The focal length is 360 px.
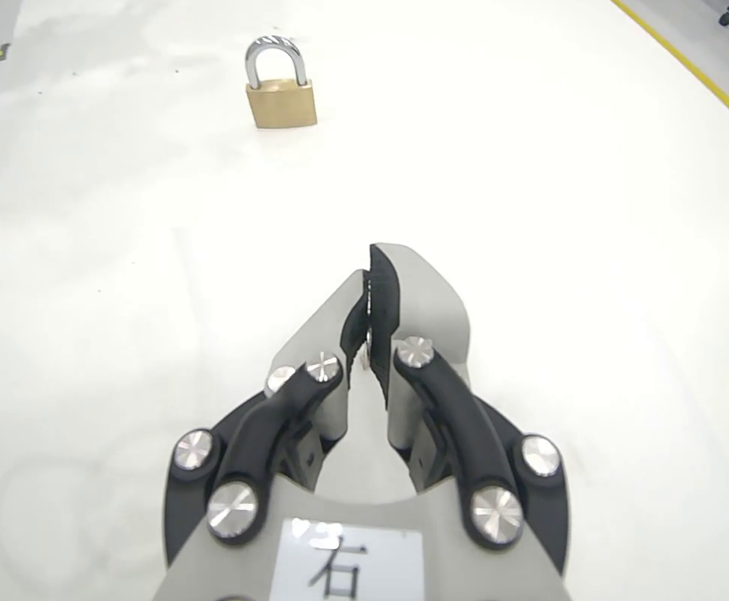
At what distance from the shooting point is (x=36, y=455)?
0.533 ft

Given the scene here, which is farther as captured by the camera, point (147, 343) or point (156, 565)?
point (147, 343)

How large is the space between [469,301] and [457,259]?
0.086ft

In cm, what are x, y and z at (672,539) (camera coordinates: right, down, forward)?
(13.6, 10.6, 15.9)

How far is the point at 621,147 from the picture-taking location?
0.247m

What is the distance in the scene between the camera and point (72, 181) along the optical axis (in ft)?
0.731

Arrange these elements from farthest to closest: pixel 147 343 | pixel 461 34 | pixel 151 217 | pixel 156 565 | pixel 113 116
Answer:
pixel 461 34
pixel 113 116
pixel 151 217
pixel 147 343
pixel 156 565

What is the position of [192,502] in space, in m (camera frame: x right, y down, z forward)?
(-0.031, 0.036, 0.064)

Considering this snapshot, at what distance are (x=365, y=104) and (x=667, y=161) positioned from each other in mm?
221

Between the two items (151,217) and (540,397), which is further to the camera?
(151,217)

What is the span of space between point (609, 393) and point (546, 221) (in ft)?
0.337

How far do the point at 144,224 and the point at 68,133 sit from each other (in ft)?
0.397

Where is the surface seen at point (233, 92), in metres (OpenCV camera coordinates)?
(-0.100, -0.161, 0.256)

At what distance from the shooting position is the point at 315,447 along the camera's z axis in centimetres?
8.6

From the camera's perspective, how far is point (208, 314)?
0.191 metres

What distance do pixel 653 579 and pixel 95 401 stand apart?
26.7 centimetres

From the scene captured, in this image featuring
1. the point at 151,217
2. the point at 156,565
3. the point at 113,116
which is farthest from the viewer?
the point at 113,116

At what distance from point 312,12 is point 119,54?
17.8 centimetres

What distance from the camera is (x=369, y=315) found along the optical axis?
0.112 meters

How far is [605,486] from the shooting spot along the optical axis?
166 millimetres

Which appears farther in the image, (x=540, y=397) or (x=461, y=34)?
(x=461, y=34)

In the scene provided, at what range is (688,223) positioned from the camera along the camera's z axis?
8.85 inches

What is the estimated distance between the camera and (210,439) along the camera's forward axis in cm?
7.3
